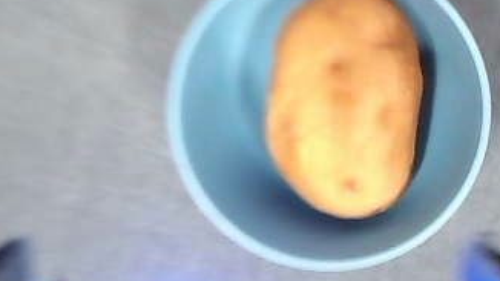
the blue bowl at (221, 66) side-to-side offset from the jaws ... Left 13 mm
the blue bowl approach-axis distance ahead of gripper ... 163 mm
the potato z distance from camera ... 255 mm
